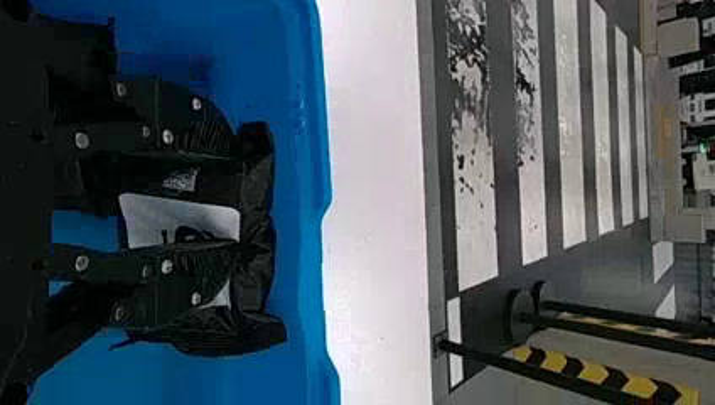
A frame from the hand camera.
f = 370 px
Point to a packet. (257, 184)
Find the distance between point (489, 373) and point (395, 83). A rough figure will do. Around 2.03 metres.
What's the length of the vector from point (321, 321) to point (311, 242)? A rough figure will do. I'd say 0.04 metres.
